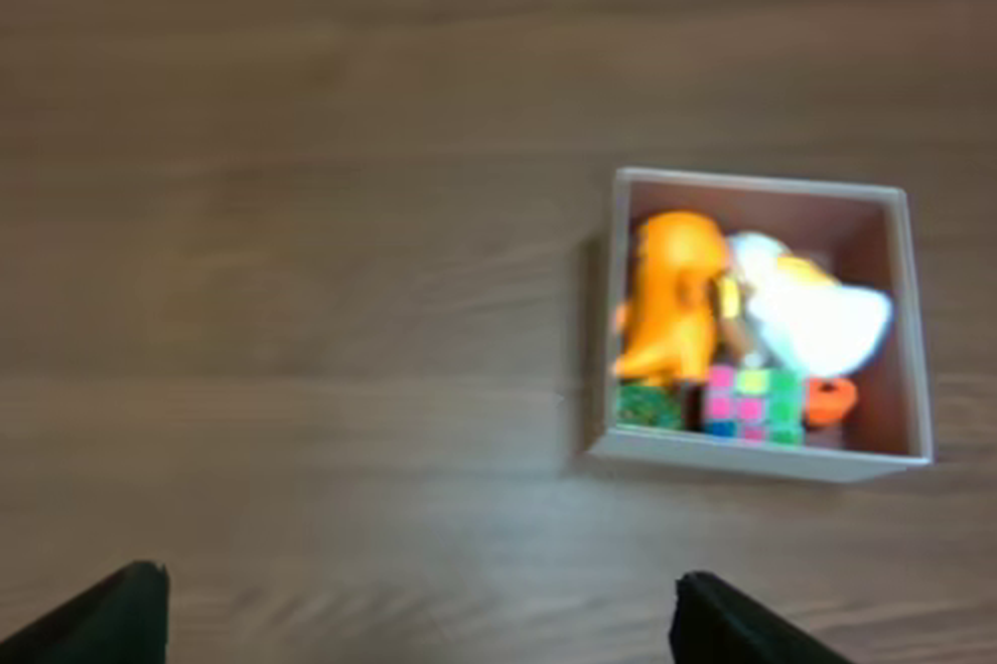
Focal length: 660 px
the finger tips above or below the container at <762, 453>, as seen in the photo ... below
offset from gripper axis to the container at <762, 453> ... right by 214 mm, then down by 161 mm
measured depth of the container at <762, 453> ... 415 mm
